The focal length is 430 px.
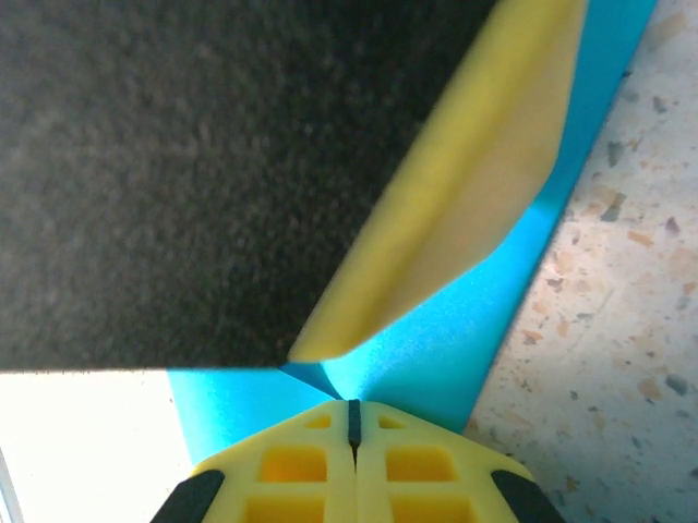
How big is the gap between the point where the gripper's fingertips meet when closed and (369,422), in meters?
0.016

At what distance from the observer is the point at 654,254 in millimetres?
63

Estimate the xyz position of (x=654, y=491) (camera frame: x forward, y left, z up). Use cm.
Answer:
(6.4, -4.6, -3.4)

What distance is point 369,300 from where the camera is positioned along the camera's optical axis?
0.035 meters

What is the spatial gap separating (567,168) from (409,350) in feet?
0.145

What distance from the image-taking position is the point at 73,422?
0.640ft

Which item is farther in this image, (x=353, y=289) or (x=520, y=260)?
(x=520, y=260)

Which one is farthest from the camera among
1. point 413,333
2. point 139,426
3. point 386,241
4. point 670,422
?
point 139,426

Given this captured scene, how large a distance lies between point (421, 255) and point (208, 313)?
0.018 metres

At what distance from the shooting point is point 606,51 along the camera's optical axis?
0.213 feet

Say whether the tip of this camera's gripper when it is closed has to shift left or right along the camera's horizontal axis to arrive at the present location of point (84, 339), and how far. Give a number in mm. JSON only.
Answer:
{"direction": "left", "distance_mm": 21}

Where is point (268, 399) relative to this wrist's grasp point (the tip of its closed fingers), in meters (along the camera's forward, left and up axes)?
(0.019, 0.023, 0.000)

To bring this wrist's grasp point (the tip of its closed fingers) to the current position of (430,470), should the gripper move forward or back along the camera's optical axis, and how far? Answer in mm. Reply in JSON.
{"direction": "back", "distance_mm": 23}

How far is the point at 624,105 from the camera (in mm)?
65

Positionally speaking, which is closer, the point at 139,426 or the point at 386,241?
the point at 386,241

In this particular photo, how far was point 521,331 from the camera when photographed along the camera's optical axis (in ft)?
0.246

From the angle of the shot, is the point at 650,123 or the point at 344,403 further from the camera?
the point at 344,403

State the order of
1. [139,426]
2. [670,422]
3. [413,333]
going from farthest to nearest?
[139,426]
[413,333]
[670,422]

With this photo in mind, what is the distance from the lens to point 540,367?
0.241 ft

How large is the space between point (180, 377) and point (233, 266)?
0.120 m

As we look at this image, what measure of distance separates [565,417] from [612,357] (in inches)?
0.51

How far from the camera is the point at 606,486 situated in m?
0.068

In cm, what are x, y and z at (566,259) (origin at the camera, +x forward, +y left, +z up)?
(7.0, -3.6, 0.1)

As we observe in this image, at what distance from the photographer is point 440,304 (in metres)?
0.083

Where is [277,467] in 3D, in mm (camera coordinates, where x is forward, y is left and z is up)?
(70, 12, -33)
